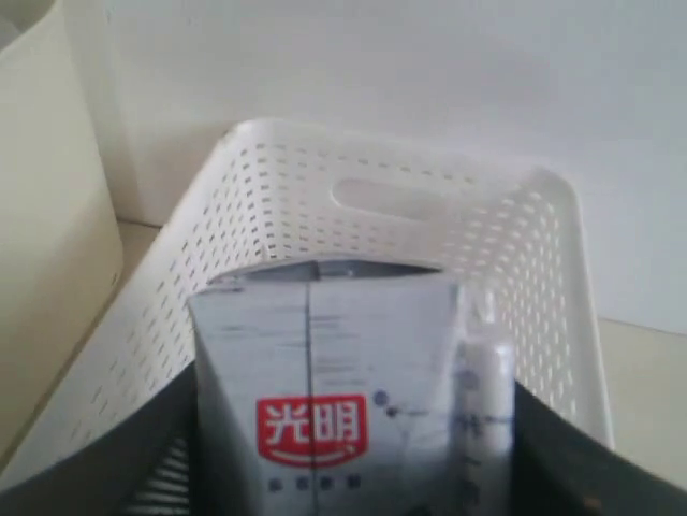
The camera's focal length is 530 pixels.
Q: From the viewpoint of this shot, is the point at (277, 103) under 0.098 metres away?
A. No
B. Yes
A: A. No
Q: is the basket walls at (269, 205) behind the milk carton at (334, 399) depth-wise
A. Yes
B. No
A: A. Yes
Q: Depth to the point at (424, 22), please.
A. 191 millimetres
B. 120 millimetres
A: A. 191 millimetres
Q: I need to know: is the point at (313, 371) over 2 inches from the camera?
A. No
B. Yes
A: B. Yes
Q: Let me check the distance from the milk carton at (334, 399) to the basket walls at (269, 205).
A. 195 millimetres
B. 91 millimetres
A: A. 195 millimetres
